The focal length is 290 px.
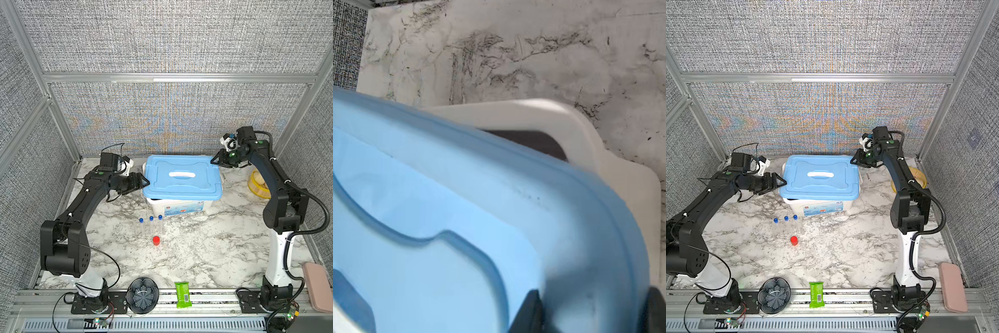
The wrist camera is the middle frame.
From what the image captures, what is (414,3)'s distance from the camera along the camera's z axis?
0.56 meters

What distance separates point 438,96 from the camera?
499 millimetres

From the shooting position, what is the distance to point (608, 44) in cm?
27.4

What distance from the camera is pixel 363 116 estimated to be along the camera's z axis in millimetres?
188

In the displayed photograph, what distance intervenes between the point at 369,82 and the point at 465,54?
302mm

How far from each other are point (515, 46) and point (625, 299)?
0.35 meters

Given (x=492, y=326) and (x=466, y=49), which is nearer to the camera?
(x=492, y=326)

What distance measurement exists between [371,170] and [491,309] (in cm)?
10.7

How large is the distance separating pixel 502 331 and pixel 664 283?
188mm

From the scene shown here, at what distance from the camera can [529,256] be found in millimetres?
95

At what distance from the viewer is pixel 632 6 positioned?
0.836 ft

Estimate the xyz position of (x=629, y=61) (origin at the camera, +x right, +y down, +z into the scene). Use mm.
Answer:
(126, -98, 258)

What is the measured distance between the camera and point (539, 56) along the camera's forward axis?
1.133ft

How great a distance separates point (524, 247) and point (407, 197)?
3.12 inches

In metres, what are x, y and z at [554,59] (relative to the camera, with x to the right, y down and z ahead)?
(0.064, -0.118, 0.328)

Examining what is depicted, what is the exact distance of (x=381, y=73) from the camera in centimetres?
64.3

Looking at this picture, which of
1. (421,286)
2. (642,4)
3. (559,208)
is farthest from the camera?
(642,4)

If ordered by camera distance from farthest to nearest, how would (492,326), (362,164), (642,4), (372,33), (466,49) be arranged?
(372,33)
(466,49)
(642,4)
(362,164)
(492,326)

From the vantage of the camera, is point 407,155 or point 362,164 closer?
point 407,155

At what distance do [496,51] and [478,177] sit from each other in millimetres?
327

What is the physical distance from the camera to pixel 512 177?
0.10m

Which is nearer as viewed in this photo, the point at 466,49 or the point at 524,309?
the point at 524,309

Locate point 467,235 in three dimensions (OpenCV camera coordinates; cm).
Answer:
(-1.1, 2.5, 12.7)
